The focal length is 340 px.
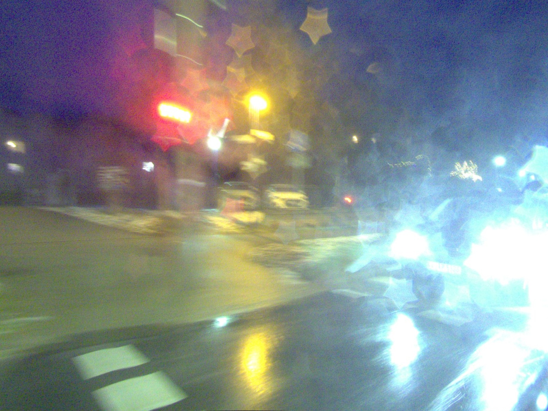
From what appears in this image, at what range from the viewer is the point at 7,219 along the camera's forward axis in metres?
10.9

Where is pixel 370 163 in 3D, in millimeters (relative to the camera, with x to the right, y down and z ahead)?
(11068, -4697, 40306)

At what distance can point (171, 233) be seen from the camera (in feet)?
34.8

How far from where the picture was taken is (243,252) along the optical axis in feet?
28.1

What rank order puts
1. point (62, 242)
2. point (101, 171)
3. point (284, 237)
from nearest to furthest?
point (62, 242), point (284, 237), point (101, 171)

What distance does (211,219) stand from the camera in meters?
14.5

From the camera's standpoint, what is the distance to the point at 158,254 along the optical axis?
7661 millimetres

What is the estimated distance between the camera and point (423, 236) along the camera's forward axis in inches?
219

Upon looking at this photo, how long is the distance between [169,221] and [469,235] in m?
9.53

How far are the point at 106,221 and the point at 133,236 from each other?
323cm

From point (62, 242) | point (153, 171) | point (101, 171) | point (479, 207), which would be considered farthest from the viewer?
point (153, 171)

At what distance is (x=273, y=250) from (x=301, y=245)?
88 centimetres

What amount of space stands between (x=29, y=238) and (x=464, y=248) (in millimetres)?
9791

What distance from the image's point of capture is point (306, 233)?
41.5 ft

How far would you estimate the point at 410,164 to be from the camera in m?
45.2

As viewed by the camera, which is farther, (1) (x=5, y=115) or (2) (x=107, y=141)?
(1) (x=5, y=115)

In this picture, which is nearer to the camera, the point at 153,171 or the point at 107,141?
the point at 107,141

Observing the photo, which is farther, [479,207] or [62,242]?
[62,242]

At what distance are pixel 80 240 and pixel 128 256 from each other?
2533 mm

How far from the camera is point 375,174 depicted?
3863 centimetres

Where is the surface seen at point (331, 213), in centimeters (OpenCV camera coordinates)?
(255, 35, 1545)

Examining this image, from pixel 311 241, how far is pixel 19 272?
681 cm

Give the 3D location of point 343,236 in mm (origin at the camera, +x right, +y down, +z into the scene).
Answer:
(2285, 994, 11470)
